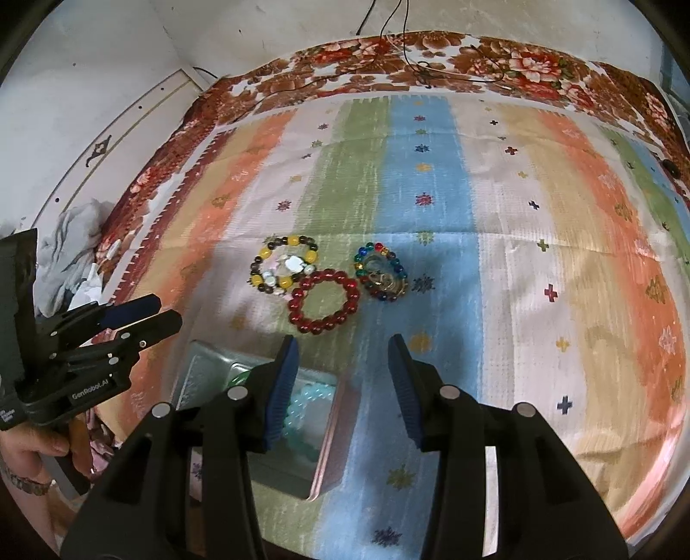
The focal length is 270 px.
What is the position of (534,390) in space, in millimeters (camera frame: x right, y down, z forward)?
(162, 95, 168)

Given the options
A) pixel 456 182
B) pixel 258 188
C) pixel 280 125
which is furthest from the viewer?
pixel 280 125

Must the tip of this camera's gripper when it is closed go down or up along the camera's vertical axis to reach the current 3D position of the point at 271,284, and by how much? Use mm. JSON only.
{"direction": "up", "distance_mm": 31}

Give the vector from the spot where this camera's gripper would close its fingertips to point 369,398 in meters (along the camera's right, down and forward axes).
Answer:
(0.020, 0.066, 0.080)

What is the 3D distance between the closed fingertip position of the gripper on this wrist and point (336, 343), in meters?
0.119

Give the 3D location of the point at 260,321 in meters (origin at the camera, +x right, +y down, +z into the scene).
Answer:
(-0.092, 0.046, 0.274)

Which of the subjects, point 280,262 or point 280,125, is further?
point 280,125

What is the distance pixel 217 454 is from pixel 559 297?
295 mm

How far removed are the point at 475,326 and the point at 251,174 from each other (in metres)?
0.426

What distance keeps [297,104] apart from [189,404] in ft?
2.194

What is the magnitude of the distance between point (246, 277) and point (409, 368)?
0.862 feet

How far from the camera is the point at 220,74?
849 millimetres

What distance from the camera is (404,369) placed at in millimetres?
95

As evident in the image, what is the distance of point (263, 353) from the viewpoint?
25.5 cm

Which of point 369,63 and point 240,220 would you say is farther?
point 369,63

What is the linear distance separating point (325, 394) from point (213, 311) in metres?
0.173

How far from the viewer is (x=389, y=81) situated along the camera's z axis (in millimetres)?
533

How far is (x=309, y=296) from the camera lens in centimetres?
27.6

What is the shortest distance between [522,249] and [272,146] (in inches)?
18.48

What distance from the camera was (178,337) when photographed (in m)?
0.279

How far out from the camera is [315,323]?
0.849 ft

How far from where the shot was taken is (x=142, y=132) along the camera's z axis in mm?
674

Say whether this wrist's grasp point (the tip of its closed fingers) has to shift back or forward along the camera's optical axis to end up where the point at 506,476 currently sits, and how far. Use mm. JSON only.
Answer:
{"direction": "back", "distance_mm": 83}

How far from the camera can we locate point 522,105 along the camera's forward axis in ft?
1.274

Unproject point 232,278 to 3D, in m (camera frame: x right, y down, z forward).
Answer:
(-0.142, -0.001, 0.314)

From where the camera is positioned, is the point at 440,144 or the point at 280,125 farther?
the point at 280,125

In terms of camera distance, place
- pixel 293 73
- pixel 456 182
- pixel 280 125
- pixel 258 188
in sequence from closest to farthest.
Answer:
pixel 456 182, pixel 258 188, pixel 280 125, pixel 293 73
